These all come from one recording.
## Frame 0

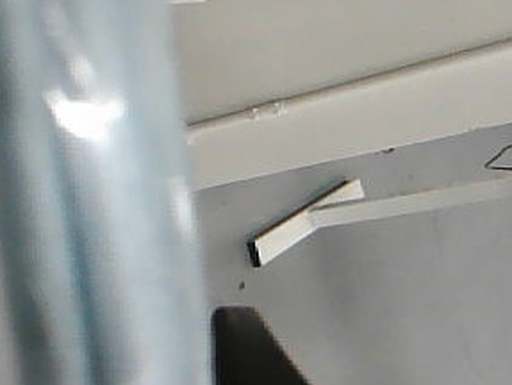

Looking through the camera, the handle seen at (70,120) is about 2.1 inches away.
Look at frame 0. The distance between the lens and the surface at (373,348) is 90.7 inches.
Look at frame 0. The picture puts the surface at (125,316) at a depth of 2.4 inches.
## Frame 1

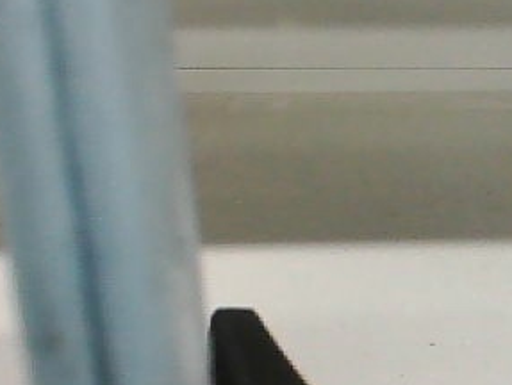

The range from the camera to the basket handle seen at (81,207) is 2.5 inches.
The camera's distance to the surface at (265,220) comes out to 20.0 inches.
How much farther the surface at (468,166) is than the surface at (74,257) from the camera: 20.4 inches.
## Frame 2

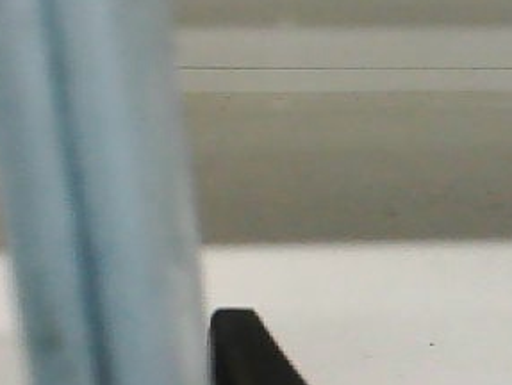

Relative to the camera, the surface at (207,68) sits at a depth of 25.4 inches.
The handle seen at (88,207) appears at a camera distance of 2.5 inches.
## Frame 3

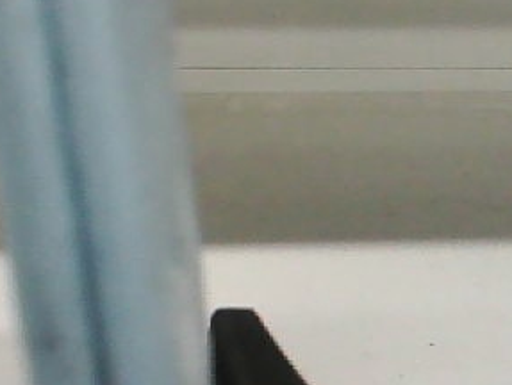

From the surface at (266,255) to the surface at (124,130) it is 16.2 inches.
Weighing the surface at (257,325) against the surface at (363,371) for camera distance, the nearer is the surface at (257,325).
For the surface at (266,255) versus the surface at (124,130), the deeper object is the surface at (266,255).
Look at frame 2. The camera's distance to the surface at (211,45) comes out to 25.1 inches.
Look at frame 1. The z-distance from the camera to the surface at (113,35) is 2.4 inches.
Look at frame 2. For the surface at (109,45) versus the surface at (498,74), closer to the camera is the surface at (109,45).
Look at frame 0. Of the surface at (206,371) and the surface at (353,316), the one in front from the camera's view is the surface at (206,371).
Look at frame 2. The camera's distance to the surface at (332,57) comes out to 25.9 inches.
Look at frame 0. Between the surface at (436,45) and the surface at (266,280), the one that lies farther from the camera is the surface at (266,280).
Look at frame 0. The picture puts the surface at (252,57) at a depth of 47.4 inches.
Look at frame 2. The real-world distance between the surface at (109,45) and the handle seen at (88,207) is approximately 0.5 inches.
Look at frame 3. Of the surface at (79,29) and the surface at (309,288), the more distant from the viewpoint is the surface at (309,288).
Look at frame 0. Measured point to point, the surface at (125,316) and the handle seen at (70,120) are 0.6 inches apart.
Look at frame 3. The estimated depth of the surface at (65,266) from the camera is 2.6 inches.
